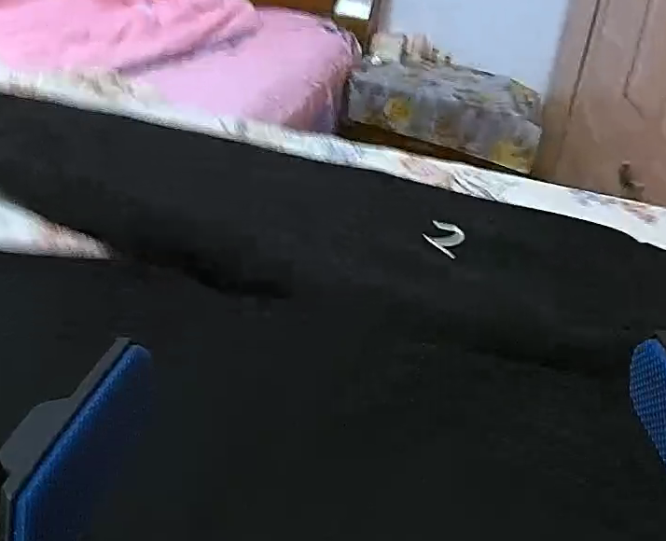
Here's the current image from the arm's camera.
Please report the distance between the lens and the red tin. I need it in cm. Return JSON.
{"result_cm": null}
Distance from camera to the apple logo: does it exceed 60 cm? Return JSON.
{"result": null}
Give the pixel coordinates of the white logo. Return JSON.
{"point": [448, 240]}
